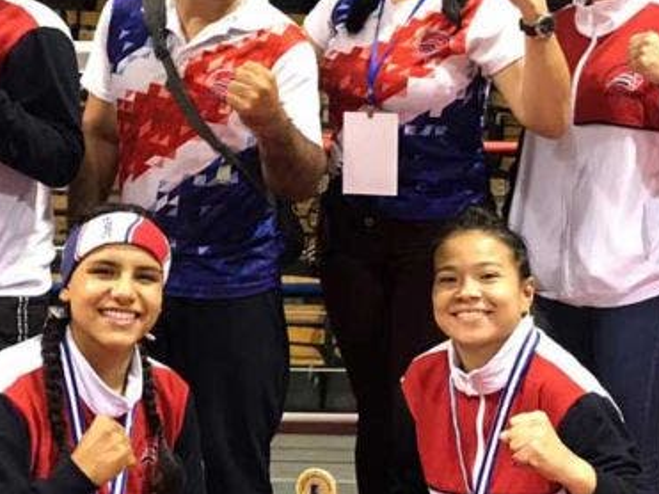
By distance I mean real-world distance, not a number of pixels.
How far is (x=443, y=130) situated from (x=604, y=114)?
10.4 inches

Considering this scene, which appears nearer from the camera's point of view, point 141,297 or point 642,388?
point 141,297

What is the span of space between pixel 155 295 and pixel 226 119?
33 cm

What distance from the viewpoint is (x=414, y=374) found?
2.12 meters

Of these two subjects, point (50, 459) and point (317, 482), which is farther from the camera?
point (317, 482)

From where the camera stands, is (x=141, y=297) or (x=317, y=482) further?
(x=317, y=482)

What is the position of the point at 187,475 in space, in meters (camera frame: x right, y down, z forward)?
(-0.22, 0.36, 1.98)

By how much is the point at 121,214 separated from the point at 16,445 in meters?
0.37

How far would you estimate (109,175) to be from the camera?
2.17 metres

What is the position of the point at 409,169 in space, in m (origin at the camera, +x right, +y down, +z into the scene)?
(0.13, -0.13, 2.14)

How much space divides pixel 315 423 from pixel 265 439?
0.68 meters

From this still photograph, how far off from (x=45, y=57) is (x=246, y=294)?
0.50 m

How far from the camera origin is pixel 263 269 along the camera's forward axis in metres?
2.10

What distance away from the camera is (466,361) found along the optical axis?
209 cm

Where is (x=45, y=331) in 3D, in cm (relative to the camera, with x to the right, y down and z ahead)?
(-43, 13, 189)

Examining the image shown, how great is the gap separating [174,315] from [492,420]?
55 cm

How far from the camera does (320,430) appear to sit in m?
2.82

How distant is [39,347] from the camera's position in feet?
6.17

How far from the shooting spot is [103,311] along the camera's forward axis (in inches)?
72.4

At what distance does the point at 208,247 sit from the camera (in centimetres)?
206

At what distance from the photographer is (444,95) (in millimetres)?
2094
